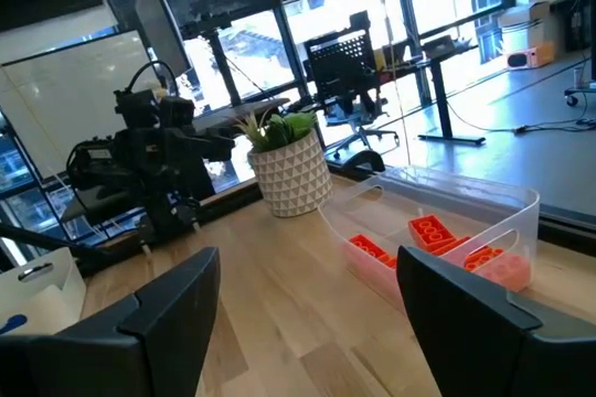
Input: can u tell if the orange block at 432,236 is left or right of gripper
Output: right
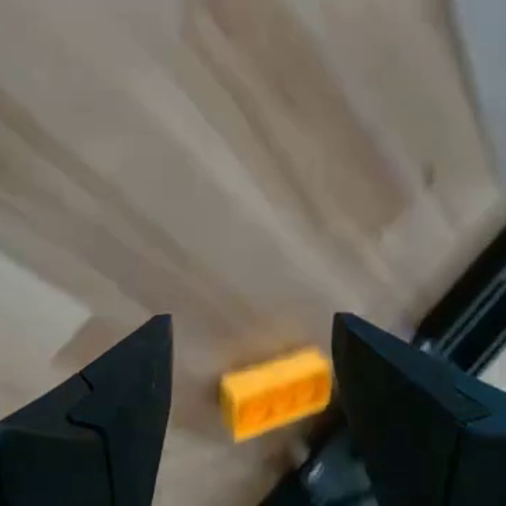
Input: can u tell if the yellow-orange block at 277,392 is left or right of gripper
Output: right
